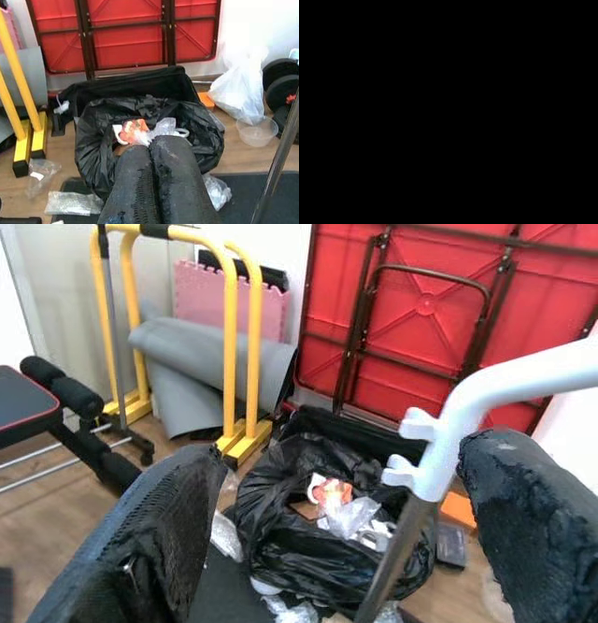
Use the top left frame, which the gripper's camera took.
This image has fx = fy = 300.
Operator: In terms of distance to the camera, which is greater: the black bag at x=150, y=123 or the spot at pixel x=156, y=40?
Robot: The spot at pixel x=156, y=40 is further away.
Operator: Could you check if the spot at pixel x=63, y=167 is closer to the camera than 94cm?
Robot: No
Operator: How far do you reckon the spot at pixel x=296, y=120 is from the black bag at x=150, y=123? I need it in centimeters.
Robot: That's roughly 70cm.
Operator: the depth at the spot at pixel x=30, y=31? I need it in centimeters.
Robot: It's roughly 139cm from the lens.
